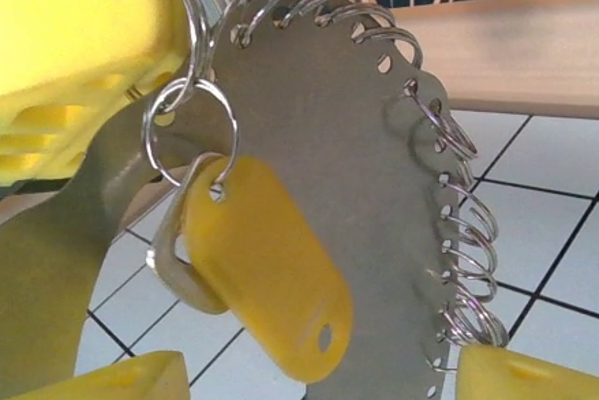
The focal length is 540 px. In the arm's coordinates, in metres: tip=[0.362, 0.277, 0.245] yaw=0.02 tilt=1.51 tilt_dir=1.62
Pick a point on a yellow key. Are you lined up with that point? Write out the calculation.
Yellow key: pixel (253, 247)
Spot straight below the gripper: (321, 376)
Offset right in the image ≈ -0.002 m
Offset up in the image ≈ 0.008 m
Image right, in the arm's axes = (cos(yaw), sin(yaw)) = (cos(0.02), sin(0.02)) = (1.000, 0.020)
Image up, in the arm's axes = (-sin(yaw), cos(yaw)) = (-0.020, 1.000)
Move = offset right × image right + offset up × image up = -0.002 × (1.000, 0.020) + 0.008 × (-0.020, 1.000) = (-0.002, 0.008) m
Target = tip + move = (0.362, 0.277) + (-0.002, 0.008) = (0.360, 0.285) m
Length of the move = √((-0.002)² + 0.008²) = 0.008 m
Lined up (within 0.02 m)? 0.008 < 0.02, so yes
